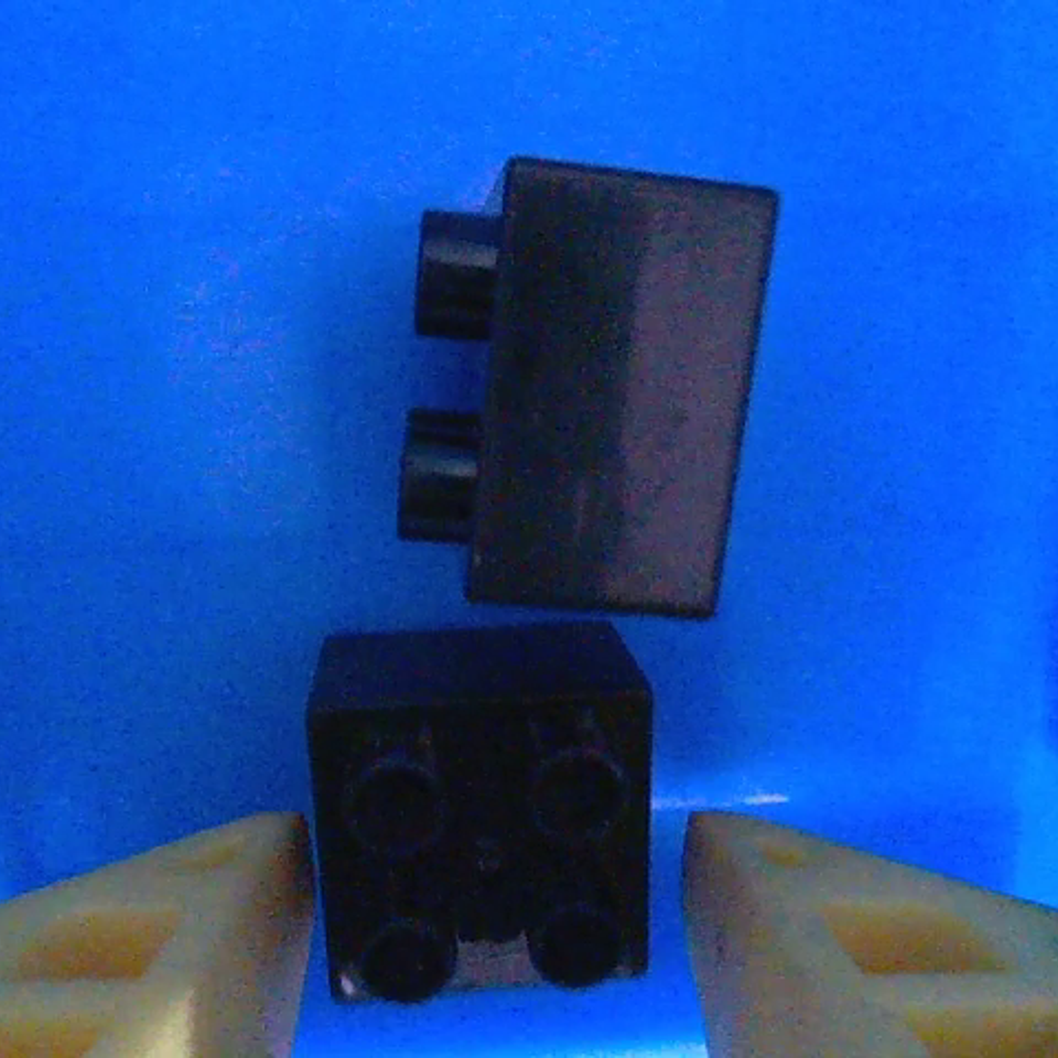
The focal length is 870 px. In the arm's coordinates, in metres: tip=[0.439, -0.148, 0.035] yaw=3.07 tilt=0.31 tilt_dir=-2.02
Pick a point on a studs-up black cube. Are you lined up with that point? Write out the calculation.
Studs-up black cube: at (481, 805)
Where the gripper would land: (497, 859)
Offset right in the image ~ -0.003 m
Offset up in the image ~ 0.012 m
Image right, in the arm's axes = (cos(yaw), sin(yaw)) = (cos(3.07), sin(3.07)) = (-0.997, 0.072)
Image up, in the arm's axes = (-sin(yaw), cos(yaw)) = (-0.072, -0.997)
Move = offset right * image right + offset up * image up = -0.003 * (-0.997, 0.072) + 0.012 * (-0.072, -0.997) = (0.002, -0.012) m
Goal = tip + move = (0.439, -0.148) + (0.002, -0.012) = (0.441, -0.160) m
Length of the move = sqrt(0.002**2 + (-0.012)**2) = 0.012 m
Lined up (within 0.02 m)? 0.012 < 0.02, so yes
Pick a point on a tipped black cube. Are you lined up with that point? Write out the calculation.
Tipped black cube: at (602, 386)
Where the gripper would land: (497, 859)
Offset right in the image ~ 0.005 m
Offset up in the image ~ 0.051 m
Image right, in the arm's axes = (cos(yaw), sin(yaw)) = (cos(3.07), sin(3.07)) = (-0.997, 0.072)
Image up, in the arm's axes = (-sin(yaw), cos(yaw)) = (-0.072, -0.997)
Move = offset right * image right + offset up * image up = 0.005 * (-0.997, 0.072) + 0.051 * (-0.072, -0.997) = (-0.009, -0.050) m
Goal = tip + move = (0.439, -0.148) + (-0.009, -0.050) = (0.430, -0.198) m
Length of the move = sqrt((-0.009)**2 + (-0.050)**2) = 0.051 m
Lined up (within 0.02 m)? 0.051 >= 0.02, so no
